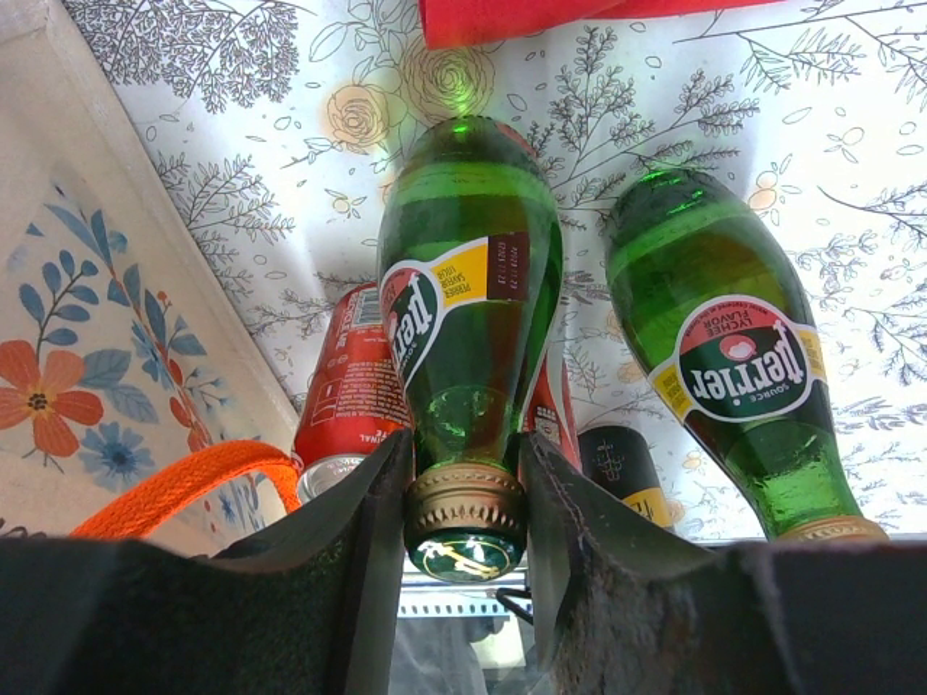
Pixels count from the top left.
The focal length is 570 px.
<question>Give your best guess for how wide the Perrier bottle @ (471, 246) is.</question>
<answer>43 millimetres.</answer>
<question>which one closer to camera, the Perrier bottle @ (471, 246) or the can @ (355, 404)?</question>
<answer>The Perrier bottle.</answer>
